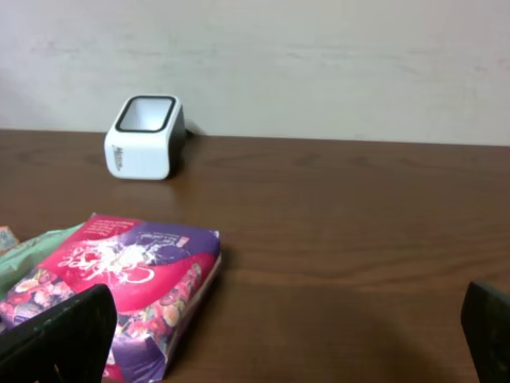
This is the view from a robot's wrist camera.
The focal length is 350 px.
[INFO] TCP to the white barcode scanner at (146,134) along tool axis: 369 millimetres
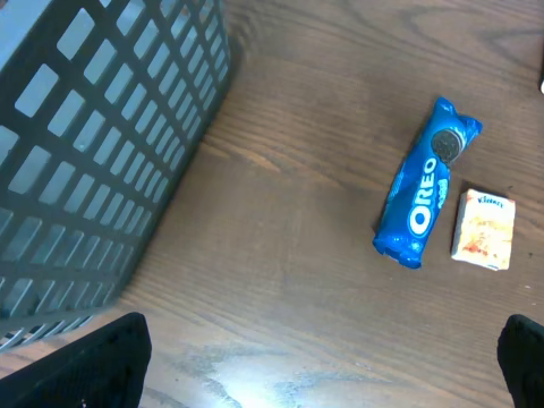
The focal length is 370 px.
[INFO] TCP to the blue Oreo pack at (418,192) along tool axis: 282 millimetres
